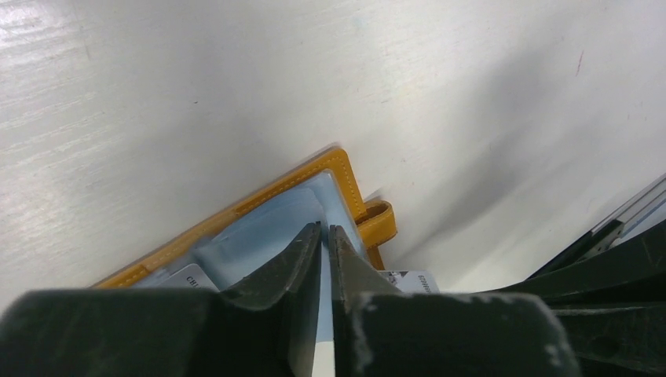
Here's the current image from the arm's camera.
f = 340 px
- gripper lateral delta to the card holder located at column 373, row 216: 1.0 inches right
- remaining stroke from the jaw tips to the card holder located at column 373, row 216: 1.1 inches
